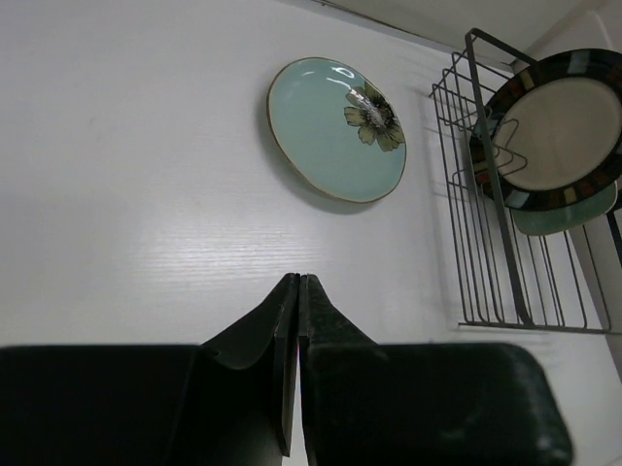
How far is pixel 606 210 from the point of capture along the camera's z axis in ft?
1.554

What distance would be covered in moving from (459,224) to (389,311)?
19.2 centimetres

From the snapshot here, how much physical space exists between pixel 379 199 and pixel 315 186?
0.345 feet

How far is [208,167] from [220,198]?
0.114 ft

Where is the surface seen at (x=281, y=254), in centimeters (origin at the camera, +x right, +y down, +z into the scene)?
(-3.4, 1.7, 39.6)

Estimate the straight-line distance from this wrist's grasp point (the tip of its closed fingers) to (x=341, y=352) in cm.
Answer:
11.6

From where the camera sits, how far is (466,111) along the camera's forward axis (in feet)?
2.118

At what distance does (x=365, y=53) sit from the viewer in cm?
56.3

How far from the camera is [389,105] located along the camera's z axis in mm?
517

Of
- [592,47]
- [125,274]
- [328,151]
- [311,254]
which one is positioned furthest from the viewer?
[592,47]

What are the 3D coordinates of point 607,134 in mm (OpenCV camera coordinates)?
(356, -126, 455)

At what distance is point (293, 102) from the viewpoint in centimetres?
46.0

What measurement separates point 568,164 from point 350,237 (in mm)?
303

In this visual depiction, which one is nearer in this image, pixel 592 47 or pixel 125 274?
pixel 125 274

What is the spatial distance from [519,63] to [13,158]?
2.952 feet

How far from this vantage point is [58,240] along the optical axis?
30.4 centimetres

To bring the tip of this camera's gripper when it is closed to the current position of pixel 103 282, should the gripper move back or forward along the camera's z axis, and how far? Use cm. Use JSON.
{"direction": "forward", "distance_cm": 16.1}

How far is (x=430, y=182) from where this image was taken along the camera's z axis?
1.782 feet

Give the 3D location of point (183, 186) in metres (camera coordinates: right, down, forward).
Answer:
(-0.126, -0.050, 0.367)

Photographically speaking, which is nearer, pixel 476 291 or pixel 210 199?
pixel 210 199

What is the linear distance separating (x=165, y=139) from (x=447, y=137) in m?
0.424

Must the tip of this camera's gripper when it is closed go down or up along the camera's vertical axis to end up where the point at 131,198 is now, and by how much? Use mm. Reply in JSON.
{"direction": "up", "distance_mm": 52}

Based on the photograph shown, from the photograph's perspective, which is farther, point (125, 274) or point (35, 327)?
point (125, 274)

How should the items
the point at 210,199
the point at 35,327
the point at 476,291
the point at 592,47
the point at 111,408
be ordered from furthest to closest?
the point at 592,47, the point at 476,291, the point at 210,199, the point at 35,327, the point at 111,408

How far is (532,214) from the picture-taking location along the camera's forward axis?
1.745 ft

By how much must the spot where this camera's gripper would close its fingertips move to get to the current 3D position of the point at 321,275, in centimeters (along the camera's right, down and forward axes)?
(1.4, 2.3, 26.2)

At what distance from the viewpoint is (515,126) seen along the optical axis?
1.806ft
